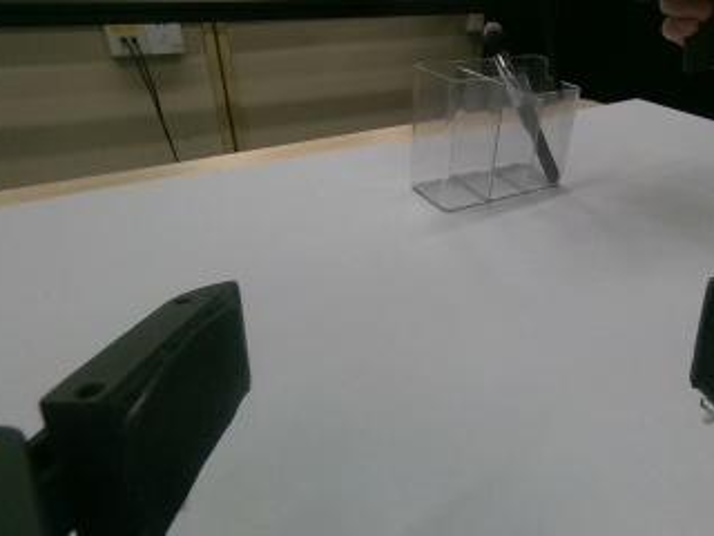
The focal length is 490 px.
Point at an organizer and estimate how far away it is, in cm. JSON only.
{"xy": [485, 123], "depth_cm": 35.4}
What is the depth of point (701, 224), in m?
0.38
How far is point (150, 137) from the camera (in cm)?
131.6
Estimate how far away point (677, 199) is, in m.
0.42
